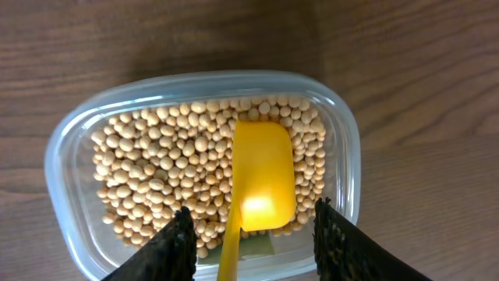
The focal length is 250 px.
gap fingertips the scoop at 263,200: 2.9 cm.
